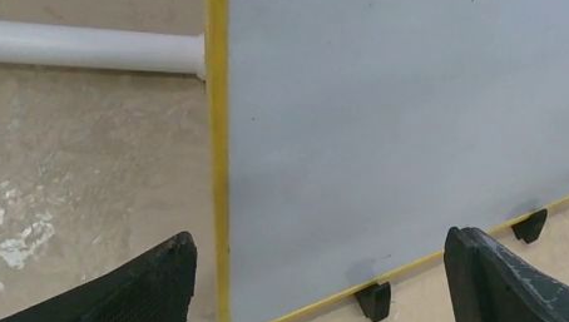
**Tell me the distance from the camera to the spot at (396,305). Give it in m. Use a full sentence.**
The distance between the lens and the spot at (396,305) is 0.377 meters.

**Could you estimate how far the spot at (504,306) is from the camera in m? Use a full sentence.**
Along the camera's viewing axis, the spot at (504,306) is 0.096 meters out.

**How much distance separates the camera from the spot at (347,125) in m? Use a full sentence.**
The estimated depth of the spot at (347,125) from the camera is 0.220 meters.

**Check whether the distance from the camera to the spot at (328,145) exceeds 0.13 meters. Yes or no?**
yes

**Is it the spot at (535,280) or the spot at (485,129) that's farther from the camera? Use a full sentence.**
Seen from the camera, of the spot at (535,280) and the spot at (485,129) the further one is the spot at (485,129).

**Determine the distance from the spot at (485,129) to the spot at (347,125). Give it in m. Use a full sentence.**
In the real scene, the spot at (485,129) and the spot at (347,125) are separated by 0.095 meters, point to point.

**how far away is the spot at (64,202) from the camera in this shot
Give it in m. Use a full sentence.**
The distance from the camera to the spot at (64,202) comes out to 0.347 meters.

